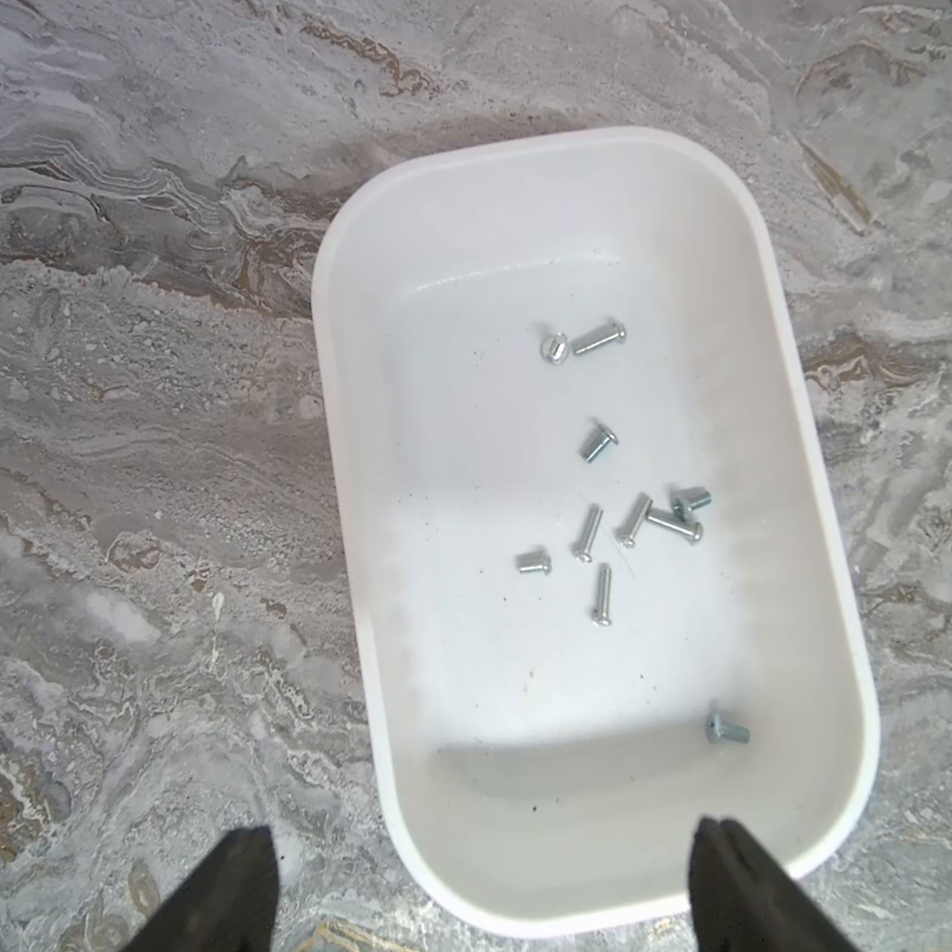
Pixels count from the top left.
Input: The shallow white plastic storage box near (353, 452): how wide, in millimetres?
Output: 160mm
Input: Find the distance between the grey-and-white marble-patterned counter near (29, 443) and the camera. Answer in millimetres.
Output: The camera is 271mm from the grey-and-white marble-patterned counter near (29, 443).
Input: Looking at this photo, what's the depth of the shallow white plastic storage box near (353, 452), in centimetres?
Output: Close to 21.2cm.
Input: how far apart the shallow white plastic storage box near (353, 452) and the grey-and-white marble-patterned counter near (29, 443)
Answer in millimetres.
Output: They're about 160mm apart.
